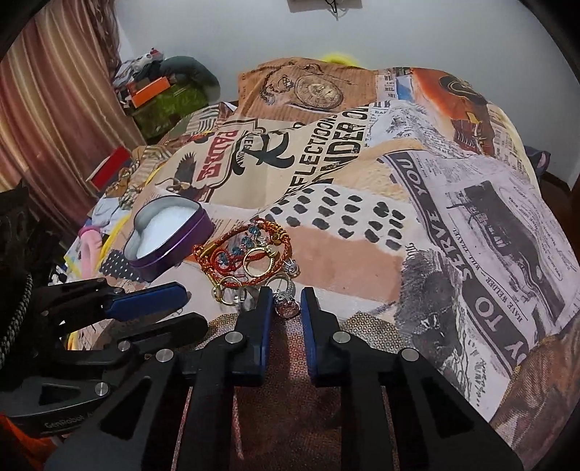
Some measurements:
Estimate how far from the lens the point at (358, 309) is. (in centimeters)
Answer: 11.5
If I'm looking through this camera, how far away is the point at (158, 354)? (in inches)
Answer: 2.6
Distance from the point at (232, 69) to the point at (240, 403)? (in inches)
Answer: 70.3
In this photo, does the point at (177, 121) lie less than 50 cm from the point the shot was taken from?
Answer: No
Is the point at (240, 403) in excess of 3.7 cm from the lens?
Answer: Yes
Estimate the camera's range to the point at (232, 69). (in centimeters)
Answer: 124.6
